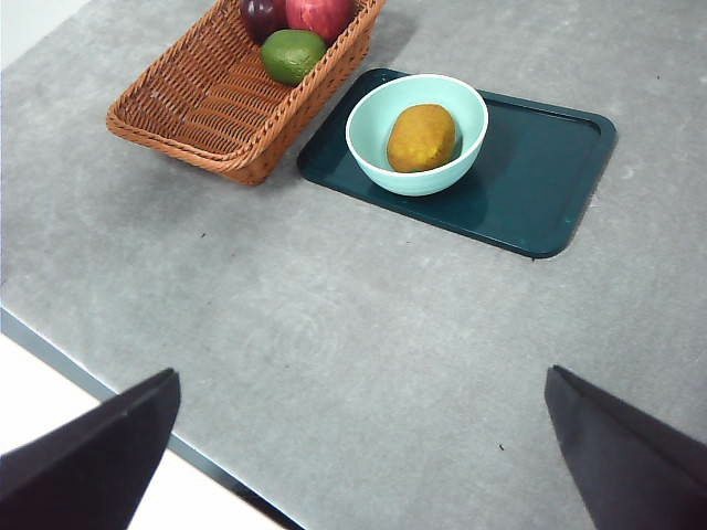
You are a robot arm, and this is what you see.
### For a grab at the centre of this view, which way would the grab be too far relative to the dark teal rectangular plate at (521, 199), left or right?
(a) right
(b) left
b

### If an object at the centre and the dark teal rectangular plate at (521, 199) were listed from right to left, would the dark teal rectangular plate at (521, 199) be listed after or before the centre object?
(a) after
(b) before
b

